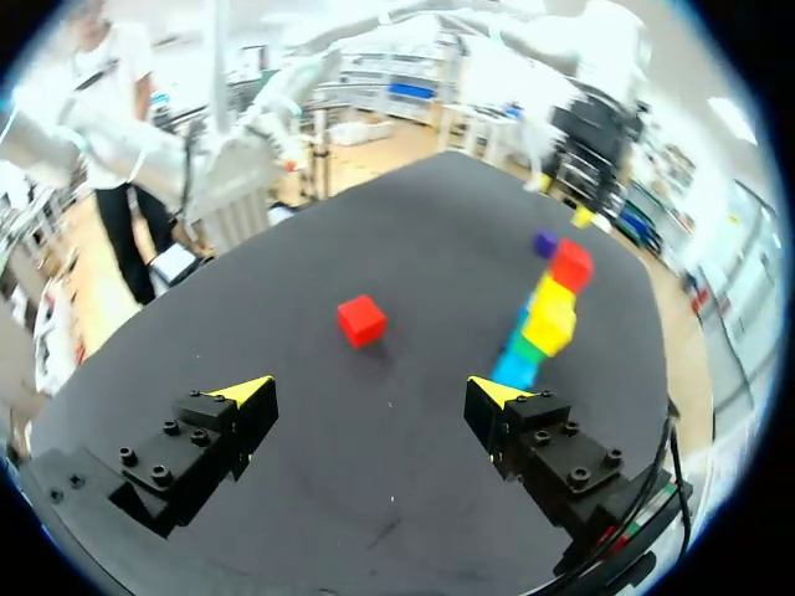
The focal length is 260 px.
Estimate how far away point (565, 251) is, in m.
0.184
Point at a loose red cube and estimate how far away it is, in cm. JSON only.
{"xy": [363, 319], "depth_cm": 22.2}
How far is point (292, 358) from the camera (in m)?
0.220
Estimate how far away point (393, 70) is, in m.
3.575
